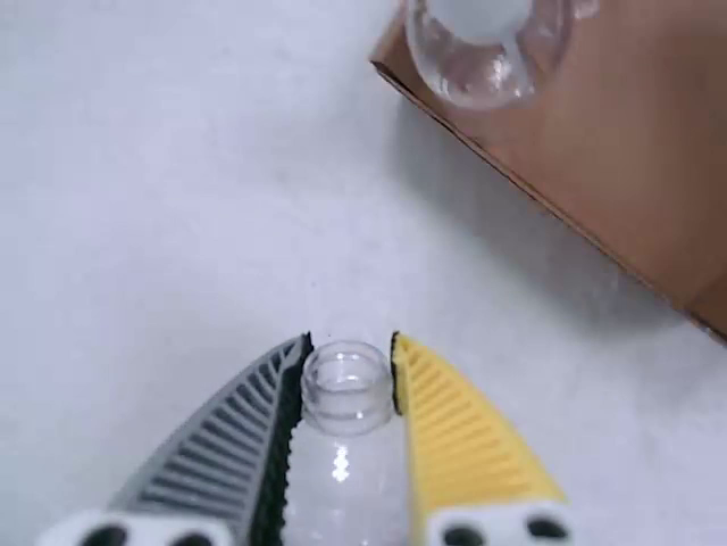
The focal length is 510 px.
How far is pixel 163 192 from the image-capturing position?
0.253 m

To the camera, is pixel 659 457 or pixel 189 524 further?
pixel 659 457

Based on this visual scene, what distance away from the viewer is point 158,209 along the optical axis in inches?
10.04

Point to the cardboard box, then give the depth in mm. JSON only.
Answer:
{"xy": [637, 170], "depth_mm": 200}

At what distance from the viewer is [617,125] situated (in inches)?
7.83

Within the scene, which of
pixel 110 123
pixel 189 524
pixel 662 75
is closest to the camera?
pixel 189 524

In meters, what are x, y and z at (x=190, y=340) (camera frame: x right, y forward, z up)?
(-0.089, 0.263, -0.033)

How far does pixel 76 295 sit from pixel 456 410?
24.2 cm

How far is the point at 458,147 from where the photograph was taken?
0.704 feet

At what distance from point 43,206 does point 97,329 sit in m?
0.070

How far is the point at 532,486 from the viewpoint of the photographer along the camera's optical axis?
0.086 metres

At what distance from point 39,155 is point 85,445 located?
159mm

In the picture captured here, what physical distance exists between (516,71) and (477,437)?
0.092 metres

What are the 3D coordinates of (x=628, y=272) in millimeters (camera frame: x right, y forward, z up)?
(105, 205, 1)

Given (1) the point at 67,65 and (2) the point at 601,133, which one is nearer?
(2) the point at 601,133

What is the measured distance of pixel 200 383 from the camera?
0.265 metres

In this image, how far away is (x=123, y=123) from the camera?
25.1cm

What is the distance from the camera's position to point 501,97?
141 mm

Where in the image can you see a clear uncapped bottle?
(342,478)
